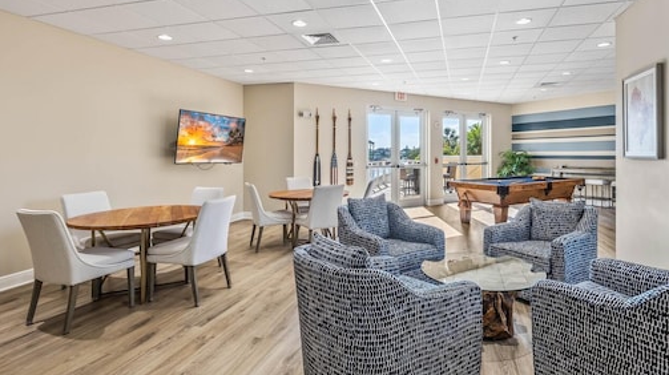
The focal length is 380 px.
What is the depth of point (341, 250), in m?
1.841
